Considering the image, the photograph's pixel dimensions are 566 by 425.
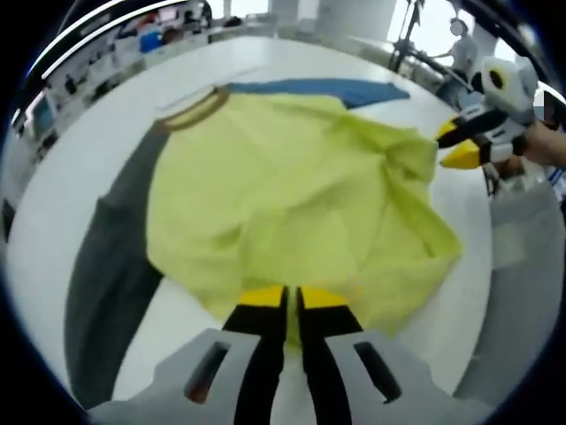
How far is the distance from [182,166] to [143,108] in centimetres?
25.4

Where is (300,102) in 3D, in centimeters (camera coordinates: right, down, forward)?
(1.5, -15.4, 24.8)

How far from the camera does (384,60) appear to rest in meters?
1.406

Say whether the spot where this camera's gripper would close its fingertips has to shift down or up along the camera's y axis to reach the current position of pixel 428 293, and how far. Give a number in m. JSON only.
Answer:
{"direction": "down", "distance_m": 0.026}

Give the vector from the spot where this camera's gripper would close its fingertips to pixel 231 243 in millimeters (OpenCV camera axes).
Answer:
(-41, -24, 8)

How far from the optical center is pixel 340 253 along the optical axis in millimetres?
137

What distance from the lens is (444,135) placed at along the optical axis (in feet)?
0.504

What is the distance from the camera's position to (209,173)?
169mm

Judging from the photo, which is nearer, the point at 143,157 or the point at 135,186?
the point at 135,186

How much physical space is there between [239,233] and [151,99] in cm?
38.8

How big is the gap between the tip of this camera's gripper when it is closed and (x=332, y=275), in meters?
0.034

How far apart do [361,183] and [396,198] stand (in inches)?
1.67

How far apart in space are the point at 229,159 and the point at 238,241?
0.091m

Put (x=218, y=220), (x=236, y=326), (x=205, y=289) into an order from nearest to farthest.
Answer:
(x=236, y=326), (x=205, y=289), (x=218, y=220)

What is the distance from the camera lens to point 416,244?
0.478ft

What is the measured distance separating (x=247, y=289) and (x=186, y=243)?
0.060 metres

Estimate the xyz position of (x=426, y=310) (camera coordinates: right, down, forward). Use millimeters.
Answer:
(123, 93, 116)

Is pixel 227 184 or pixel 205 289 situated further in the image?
pixel 227 184

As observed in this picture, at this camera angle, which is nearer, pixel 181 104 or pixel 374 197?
pixel 374 197

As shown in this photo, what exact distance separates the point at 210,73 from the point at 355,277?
0.494 meters

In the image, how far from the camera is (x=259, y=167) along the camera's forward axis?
177 mm

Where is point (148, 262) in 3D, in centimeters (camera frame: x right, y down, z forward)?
(-11.8, 4.6, 11.9)

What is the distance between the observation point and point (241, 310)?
0.081 metres

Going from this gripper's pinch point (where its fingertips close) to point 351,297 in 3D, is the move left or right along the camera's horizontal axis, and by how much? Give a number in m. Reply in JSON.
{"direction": "right", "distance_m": 0.045}

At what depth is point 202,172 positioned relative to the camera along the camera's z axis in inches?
6.69

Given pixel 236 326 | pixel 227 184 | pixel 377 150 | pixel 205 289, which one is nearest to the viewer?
pixel 236 326

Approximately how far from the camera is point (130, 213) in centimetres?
13.8
